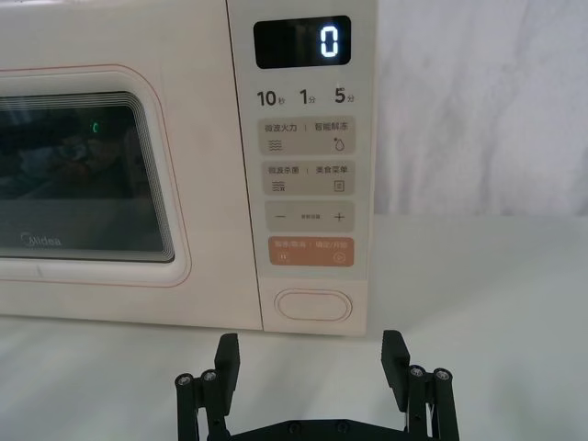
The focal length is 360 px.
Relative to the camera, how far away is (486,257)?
38.8cm

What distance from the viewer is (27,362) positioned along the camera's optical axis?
28.4cm

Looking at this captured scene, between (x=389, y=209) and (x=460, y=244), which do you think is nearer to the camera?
(x=460, y=244)

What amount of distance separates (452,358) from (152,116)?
0.885 ft

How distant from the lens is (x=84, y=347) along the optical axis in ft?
0.972

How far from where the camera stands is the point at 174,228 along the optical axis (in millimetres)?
260

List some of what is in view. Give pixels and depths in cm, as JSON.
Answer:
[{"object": "pill-shaped button", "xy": [314, 306], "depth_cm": 26.7}, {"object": "orange key", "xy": [311, 251], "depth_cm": 24.7}]

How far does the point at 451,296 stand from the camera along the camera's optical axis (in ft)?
1.095

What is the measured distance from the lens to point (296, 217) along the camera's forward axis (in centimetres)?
23.8

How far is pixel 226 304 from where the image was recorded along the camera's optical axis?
28.1 centimetres

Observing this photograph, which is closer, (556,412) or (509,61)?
(556,412)

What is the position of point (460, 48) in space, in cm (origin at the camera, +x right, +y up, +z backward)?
(21.9, 22.8, -46.7)

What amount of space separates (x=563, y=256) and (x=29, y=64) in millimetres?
497

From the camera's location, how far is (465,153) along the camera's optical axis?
0.522m

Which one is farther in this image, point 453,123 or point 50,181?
point 453,123

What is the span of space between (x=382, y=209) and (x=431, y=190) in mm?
78

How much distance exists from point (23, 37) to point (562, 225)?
55.8 centimetres

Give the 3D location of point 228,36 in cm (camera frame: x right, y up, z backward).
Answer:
(-3.6, 10.3, -19.8)
